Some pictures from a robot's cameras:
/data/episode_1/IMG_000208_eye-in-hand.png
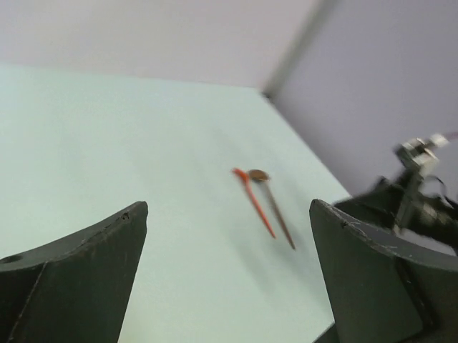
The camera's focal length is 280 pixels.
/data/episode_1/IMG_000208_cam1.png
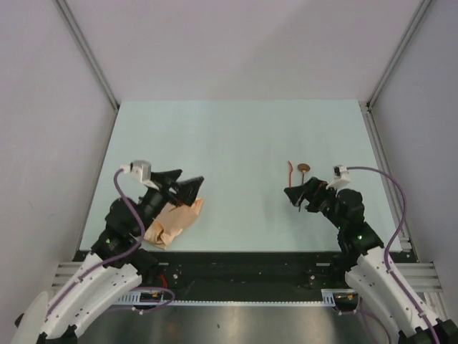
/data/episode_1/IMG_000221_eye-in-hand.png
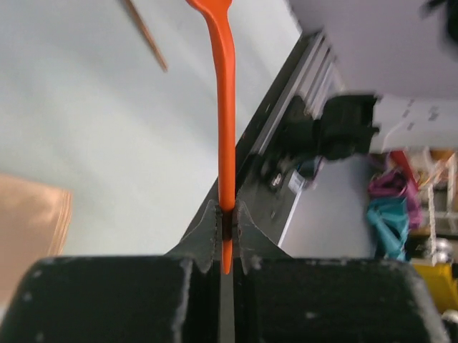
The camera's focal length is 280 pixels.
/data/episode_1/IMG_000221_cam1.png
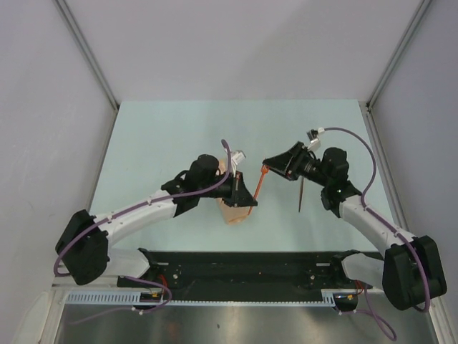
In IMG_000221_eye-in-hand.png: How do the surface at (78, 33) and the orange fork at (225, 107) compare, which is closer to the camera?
The orange fork at (225, 107)
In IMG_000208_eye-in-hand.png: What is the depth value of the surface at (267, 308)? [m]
0.447 m
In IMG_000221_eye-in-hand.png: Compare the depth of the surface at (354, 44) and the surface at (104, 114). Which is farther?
The surface at (354, 44)
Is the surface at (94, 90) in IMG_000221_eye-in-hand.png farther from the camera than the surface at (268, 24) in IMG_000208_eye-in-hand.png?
Nope
